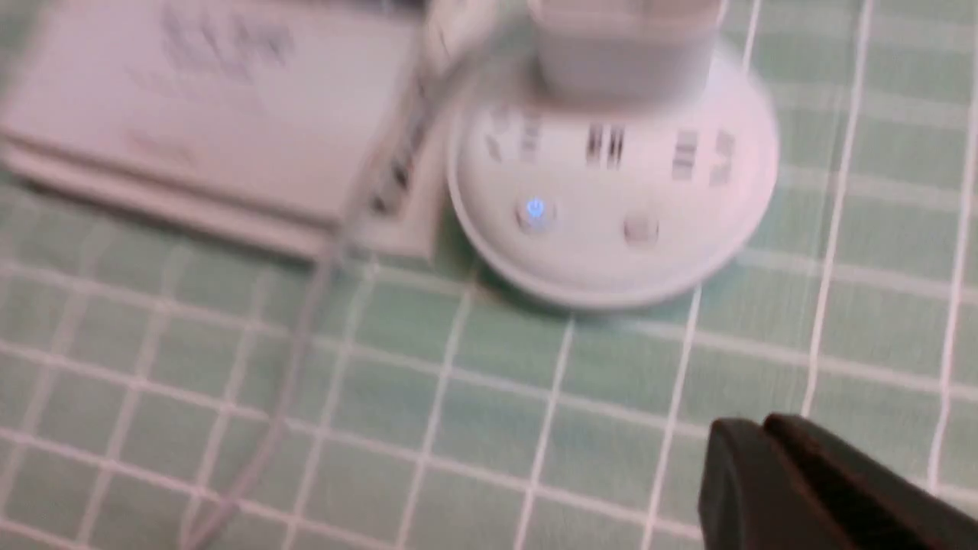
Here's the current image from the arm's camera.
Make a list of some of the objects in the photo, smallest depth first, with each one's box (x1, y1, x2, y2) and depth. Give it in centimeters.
white plastic container: [527, 0, 727, 102]; 25.8 cm
round white kitchen scale: [448, 46, 779, 311]; 28.1 cm

